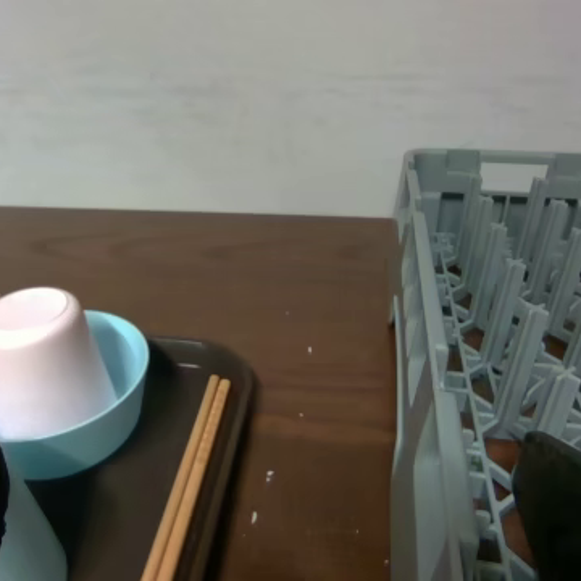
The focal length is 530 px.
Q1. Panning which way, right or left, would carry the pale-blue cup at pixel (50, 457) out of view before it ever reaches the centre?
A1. right

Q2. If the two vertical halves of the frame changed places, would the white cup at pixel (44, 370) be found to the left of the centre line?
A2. no

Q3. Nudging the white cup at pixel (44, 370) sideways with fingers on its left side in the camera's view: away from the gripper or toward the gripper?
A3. toward the gripper

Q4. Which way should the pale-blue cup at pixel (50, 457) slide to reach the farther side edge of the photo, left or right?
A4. right

